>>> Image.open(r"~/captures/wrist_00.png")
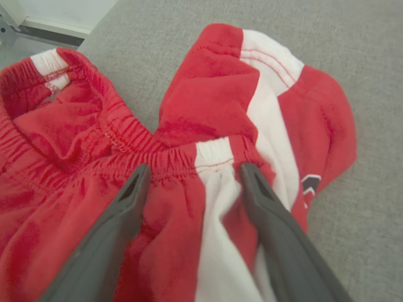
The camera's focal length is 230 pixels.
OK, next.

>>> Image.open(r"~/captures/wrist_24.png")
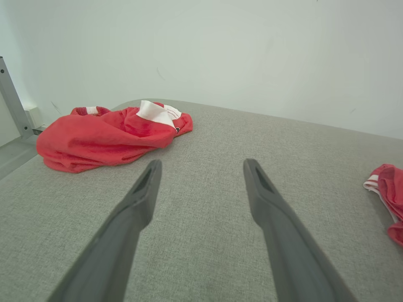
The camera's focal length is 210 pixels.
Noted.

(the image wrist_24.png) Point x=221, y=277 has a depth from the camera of seventeen centimetres.
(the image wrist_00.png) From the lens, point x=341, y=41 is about seventeen centimetres away.
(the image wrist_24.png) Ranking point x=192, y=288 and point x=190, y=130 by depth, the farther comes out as point x=190, y=130.
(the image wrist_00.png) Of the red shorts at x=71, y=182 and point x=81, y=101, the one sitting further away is point x=81, y=101.
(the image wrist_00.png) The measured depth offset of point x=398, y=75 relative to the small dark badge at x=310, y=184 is five centimetres.
